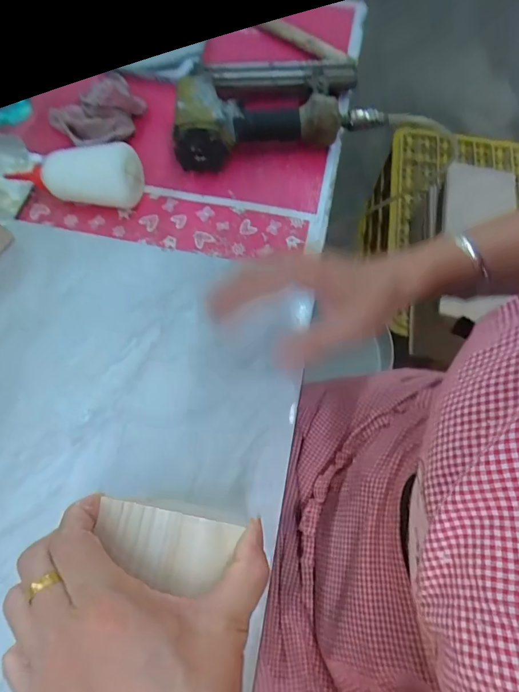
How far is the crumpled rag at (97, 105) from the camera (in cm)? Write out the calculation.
Edges: (51, 126), (125, 79)
True size: about 10.9 cm
Apparent size = sqrt((125 - 51)^2 + (126 - 79)^2) = 88 px
Focal length: about 410 px
Depth = focal length * true size / apparent size = 410 * 10.9 / 88 = 50.8 cm
